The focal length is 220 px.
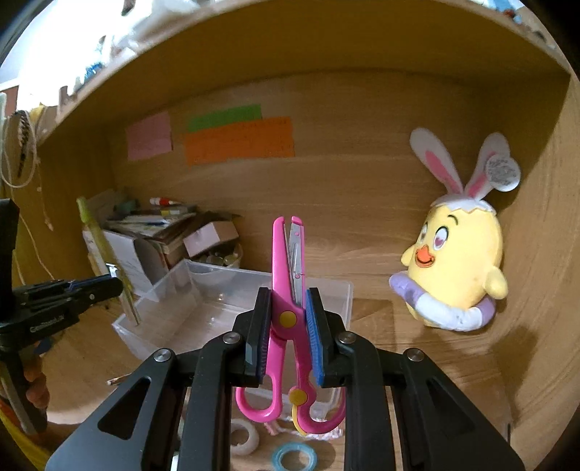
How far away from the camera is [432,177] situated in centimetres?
28.5

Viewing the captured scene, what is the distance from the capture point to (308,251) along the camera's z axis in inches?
15.62

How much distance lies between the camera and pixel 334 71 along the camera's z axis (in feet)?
0.833

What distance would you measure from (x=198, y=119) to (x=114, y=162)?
286mm

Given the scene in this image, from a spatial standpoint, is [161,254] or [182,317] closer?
[182,317]

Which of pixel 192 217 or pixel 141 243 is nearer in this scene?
pixel 141 243

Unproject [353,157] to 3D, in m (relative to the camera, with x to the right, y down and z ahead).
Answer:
(0.102, -0.126, 0.310)

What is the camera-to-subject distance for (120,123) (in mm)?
357

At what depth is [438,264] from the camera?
215mm

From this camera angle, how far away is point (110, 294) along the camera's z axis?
15.8 cm

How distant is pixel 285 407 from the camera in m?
0.146

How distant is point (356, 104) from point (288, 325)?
0.310 m

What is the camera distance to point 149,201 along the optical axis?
43.6cm

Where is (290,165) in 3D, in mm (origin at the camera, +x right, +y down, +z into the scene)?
(7, -118, 340)

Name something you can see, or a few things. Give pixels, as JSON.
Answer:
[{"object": "clear plastic bin", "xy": [189, 290]}]

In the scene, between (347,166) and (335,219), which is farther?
(335,219)

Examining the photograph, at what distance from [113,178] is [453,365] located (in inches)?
30.08

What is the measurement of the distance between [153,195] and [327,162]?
370mm
